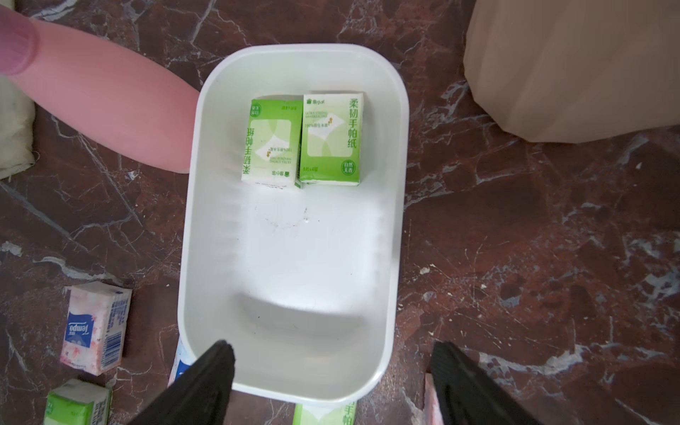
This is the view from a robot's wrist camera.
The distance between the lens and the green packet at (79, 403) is 24cm.
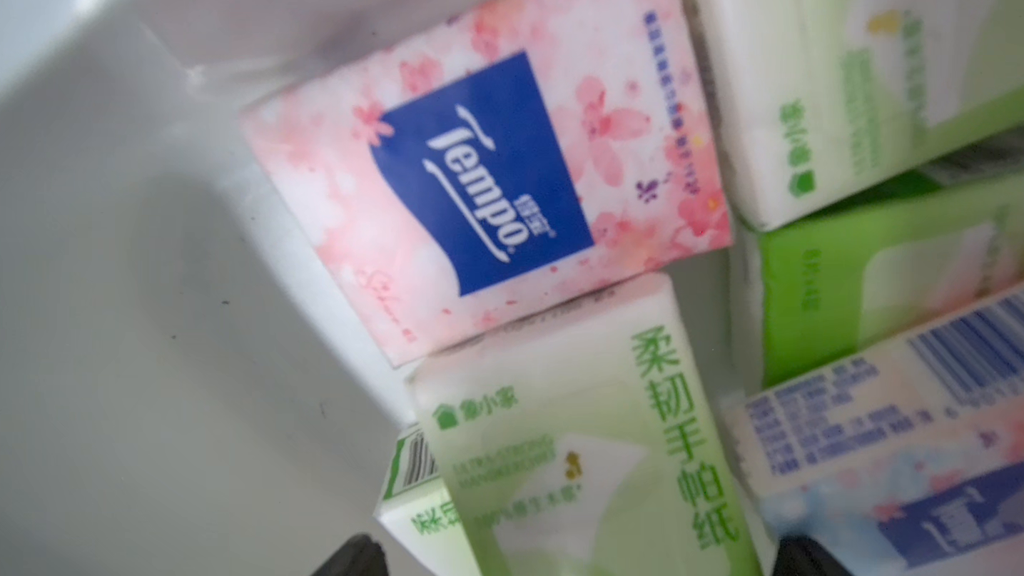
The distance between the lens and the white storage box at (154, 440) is 11cm.
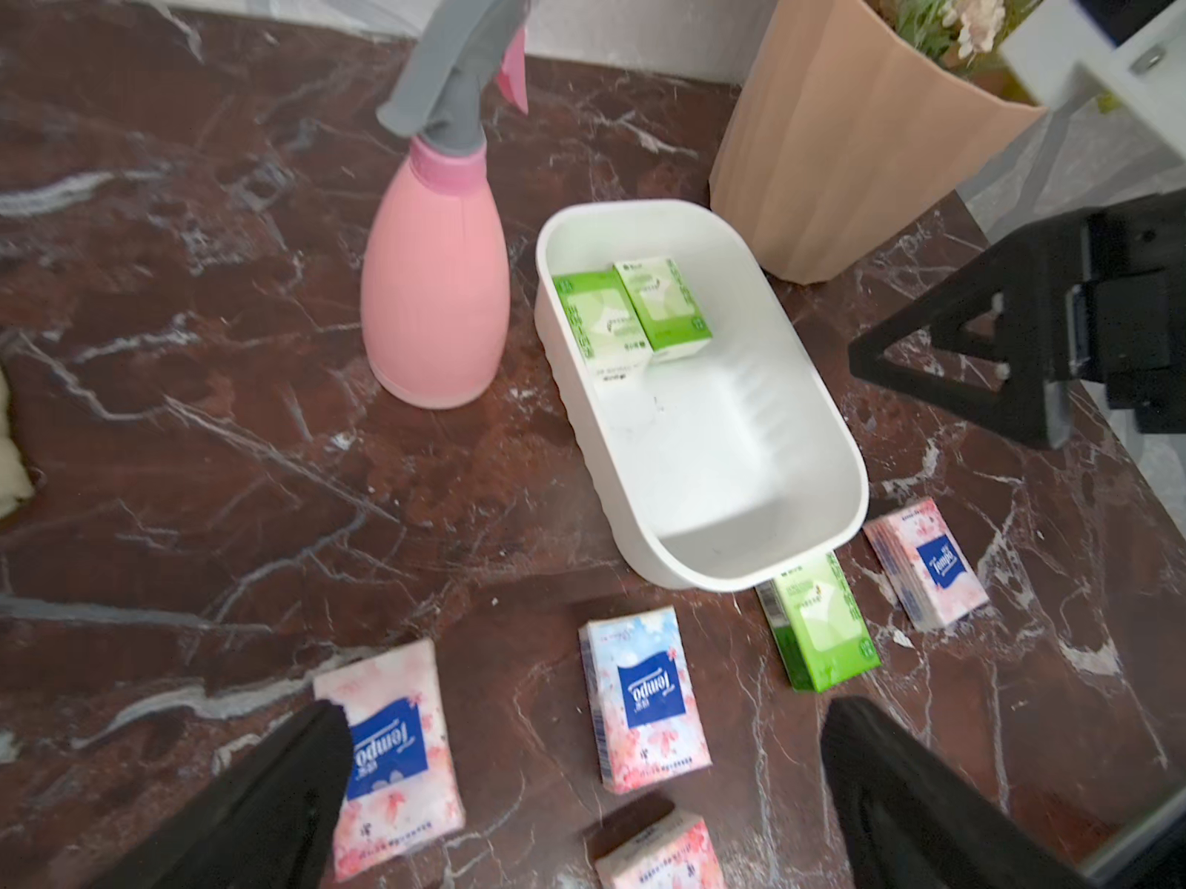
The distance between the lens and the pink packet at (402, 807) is 21cm.
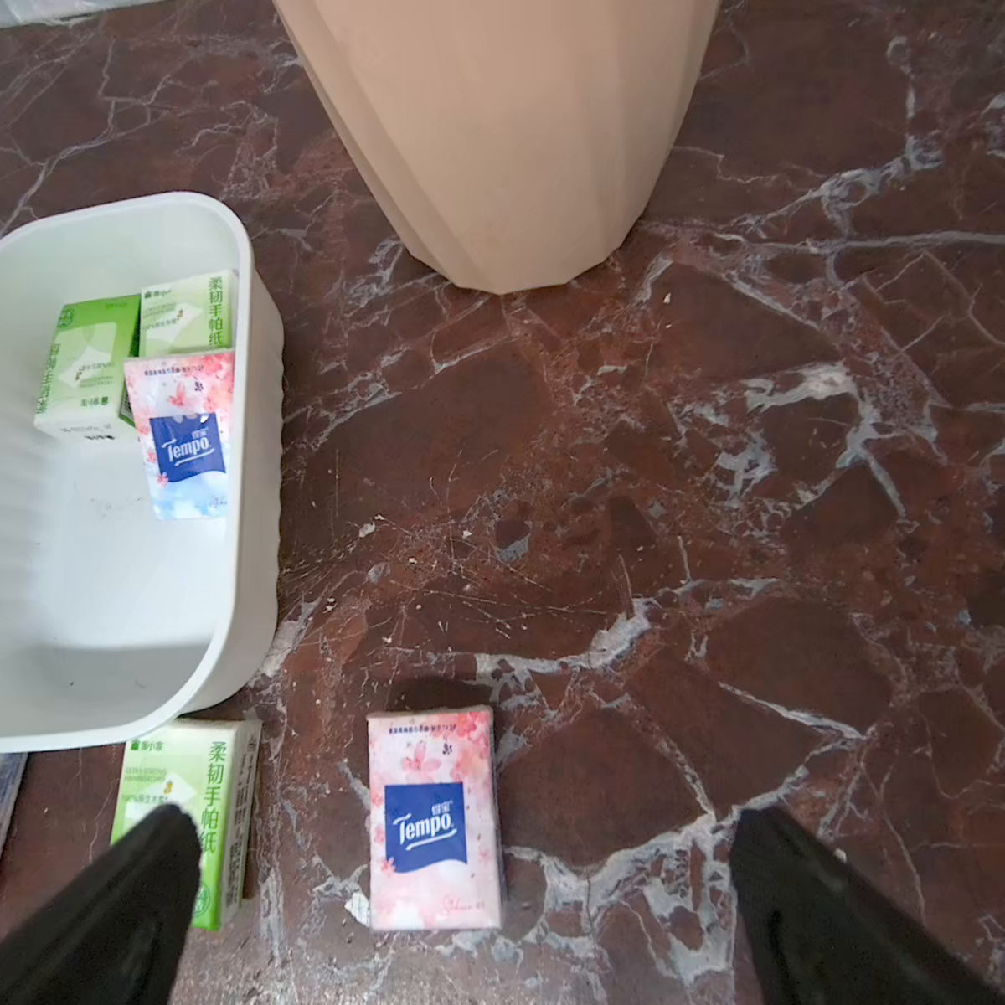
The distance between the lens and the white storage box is 30cm.
